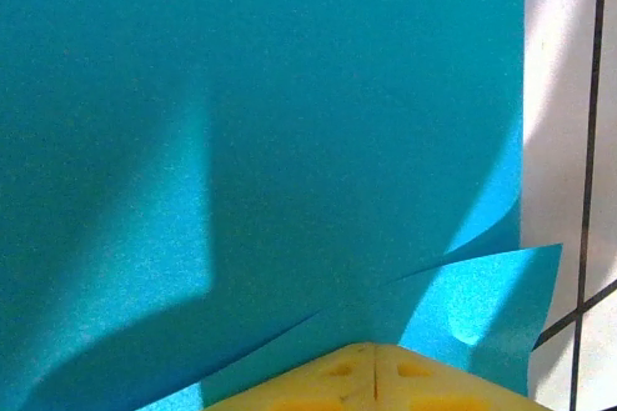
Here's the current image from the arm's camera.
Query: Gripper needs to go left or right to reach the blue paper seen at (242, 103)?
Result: Left
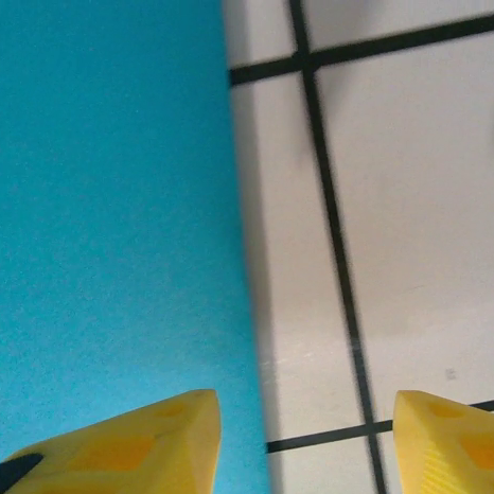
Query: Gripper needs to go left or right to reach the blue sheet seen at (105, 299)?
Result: Left
